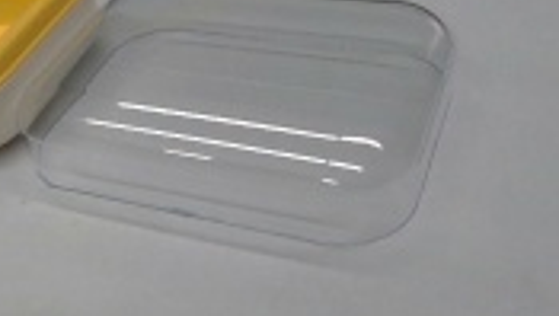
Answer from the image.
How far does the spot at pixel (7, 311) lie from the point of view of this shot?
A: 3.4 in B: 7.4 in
B: 7.4 in
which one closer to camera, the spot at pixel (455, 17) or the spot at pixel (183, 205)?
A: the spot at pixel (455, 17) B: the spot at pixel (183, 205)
B: the spot at pixel (183, 205)
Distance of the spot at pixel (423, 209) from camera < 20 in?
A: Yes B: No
A: Yes
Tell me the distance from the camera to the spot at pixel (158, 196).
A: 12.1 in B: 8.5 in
B: 8.5 in
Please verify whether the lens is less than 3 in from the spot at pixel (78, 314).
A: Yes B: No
B: No
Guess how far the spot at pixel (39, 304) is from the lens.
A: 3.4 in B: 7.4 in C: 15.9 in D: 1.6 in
B: 7.4 in
